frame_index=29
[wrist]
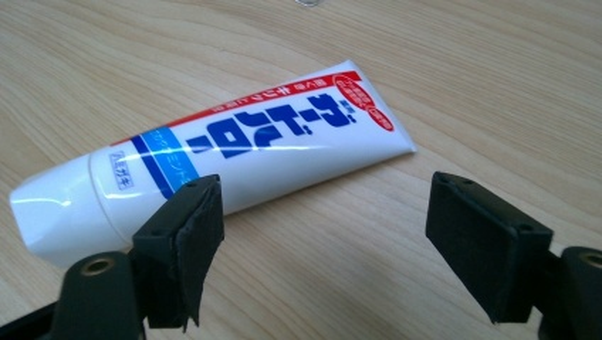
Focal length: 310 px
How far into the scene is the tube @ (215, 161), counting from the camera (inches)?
The tube @ (215, 161) appears at a camera distance of 5 inches.

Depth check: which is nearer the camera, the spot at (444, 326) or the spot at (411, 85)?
Depth-wise, of the spot at (444, 326) and the spot at (411, 85), the nearer is the spot at (444, 326).

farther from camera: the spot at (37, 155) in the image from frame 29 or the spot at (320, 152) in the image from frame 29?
When the spot at (37, 155) in the image from frame 29 and the spot at (320, 152) in the image from frame 29 are compared by camera distance, the farther is the spot at (37, 155) in the image from frame 29.

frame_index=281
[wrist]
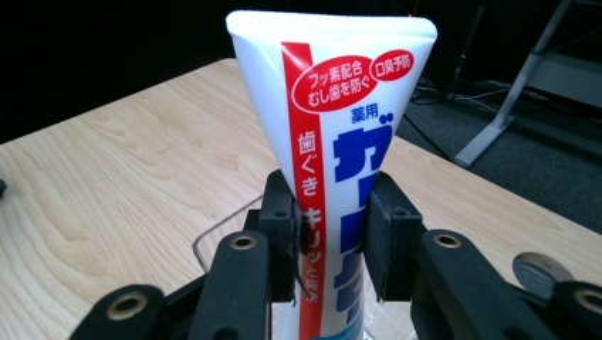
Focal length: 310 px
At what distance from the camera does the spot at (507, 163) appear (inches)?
From the viewpoint of this photo, the spot at (507, 163) is 53 inches away.

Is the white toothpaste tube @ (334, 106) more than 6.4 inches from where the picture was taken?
No

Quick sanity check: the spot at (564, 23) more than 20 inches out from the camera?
Yes

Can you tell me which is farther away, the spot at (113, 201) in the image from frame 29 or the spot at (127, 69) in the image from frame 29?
Depth comparison of the spot at (113, 201) in the image from frame 29 and the spot at (127, 69) in the image from frame 29: the farther is the spot at (127, 69) in the image from frame 29.

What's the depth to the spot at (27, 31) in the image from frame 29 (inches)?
From where the picture was taken, the spot at (27, 31) in the image from frame 29 is about 8 inches away.

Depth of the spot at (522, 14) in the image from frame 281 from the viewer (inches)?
The depth of the spot at (522, 14) in the image from frame 281 is 60 inches.

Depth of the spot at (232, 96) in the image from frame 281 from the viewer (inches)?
From where the picture was taken, the spot at (232, 96) in the image from frame 281 is about 18 inches away.

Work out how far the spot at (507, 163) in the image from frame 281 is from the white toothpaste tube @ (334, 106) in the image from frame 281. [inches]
The direct distance between the spot at (507, 163) in the image from frame 281 and the white toothpaste tube @ (334, 106) in the image from frame 281 works out to 61 inches.

